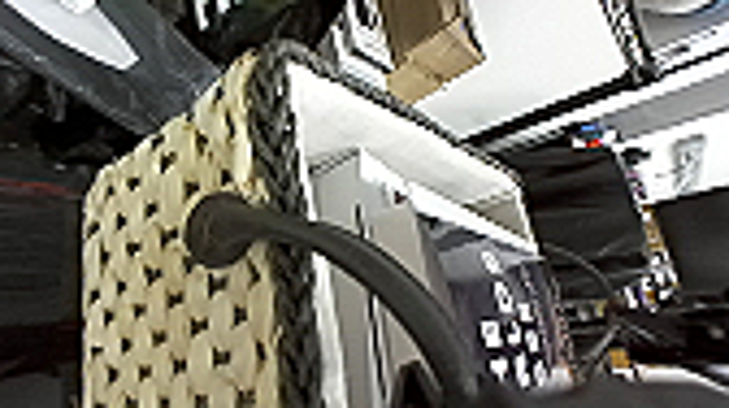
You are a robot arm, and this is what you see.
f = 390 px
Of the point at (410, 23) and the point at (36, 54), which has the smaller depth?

The point at (36, 54)

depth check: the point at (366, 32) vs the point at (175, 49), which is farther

The point at (366, 32)

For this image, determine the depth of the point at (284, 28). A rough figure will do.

48 centimetres

